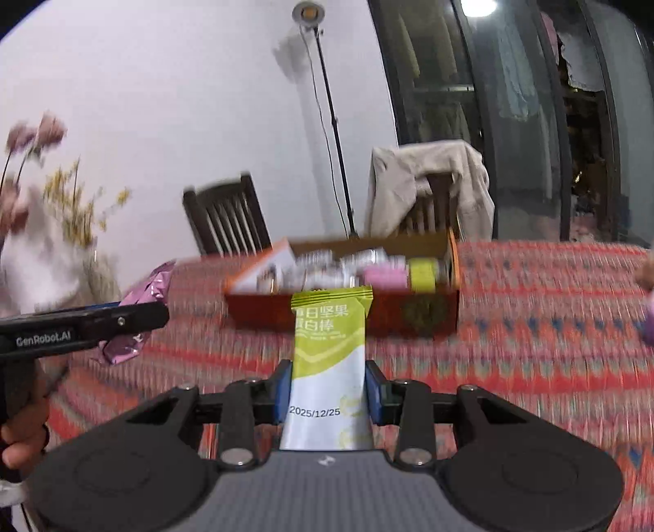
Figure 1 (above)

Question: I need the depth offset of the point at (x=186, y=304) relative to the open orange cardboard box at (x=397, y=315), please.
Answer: 22.9cm

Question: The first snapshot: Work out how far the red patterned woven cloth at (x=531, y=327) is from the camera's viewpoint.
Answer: 31.2cm

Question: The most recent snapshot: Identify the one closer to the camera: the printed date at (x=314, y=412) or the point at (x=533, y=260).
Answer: The printed date at (x=314, y=412)

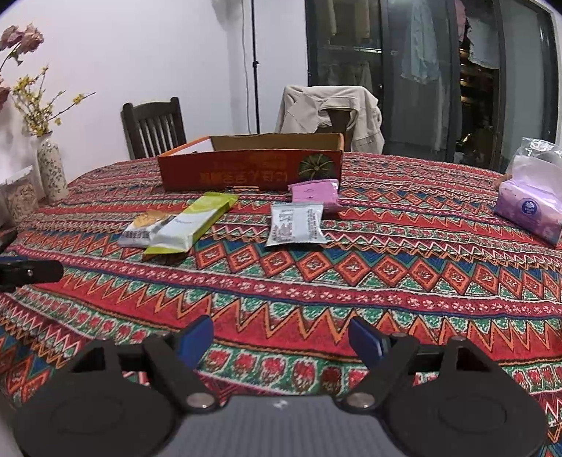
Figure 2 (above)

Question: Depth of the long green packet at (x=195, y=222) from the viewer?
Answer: 29.9cm

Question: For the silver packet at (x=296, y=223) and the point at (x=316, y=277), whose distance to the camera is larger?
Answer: The silver packet at (x=296, y=223)

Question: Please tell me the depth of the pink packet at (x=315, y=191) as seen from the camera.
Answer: 36.6cm

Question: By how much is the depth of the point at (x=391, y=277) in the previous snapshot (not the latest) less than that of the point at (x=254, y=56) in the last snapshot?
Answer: 110.0cm

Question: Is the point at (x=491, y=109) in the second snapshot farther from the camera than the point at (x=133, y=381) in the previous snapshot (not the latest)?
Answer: Yes

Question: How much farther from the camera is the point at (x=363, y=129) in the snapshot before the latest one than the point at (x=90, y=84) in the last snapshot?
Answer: 97.7cm

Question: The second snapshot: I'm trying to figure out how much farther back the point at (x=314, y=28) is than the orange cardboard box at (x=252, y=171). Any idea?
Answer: 119.9cm

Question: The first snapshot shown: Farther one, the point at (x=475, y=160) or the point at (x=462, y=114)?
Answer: The point at (x=462, y=114)

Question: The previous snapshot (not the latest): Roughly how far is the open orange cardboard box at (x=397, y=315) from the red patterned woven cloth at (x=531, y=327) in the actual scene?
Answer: 17.6cm

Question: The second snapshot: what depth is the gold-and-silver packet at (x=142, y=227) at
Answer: 29.6cm

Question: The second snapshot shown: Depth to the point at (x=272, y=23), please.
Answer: 156.5cm

